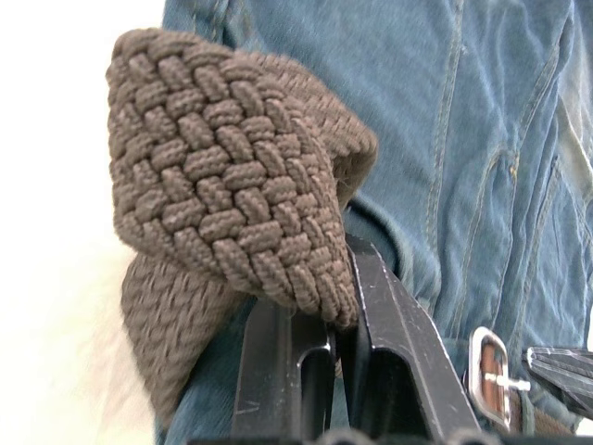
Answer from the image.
### Which of point (485,229) or point (17,19) is the shorter distance from the camera?
The nearer to the camera, of point (485,229) and point (17,19), is point (17,19).

### Which of point (502,202) or point (154,59) is the shorter distance from the camera?
The nearer to the camera, of point (502,202) and point (154,59), is point (154,59).

### Which of point (75,172) or point (493,197) is the shorter distance from the camera?
The nearer to the camera, of point (75,172) and point (493,197), is point (75,172).

### I need the actual distance from point (75,172) to point (493,197), not the on-screen one. Round it.
The segment joining point (75,172) and point (493,197) has a length of 22 cm.

### How far away from the viewer does point (74,44) sit? Round it.
The picture puts point (74,44) at a depth of 9 cm.

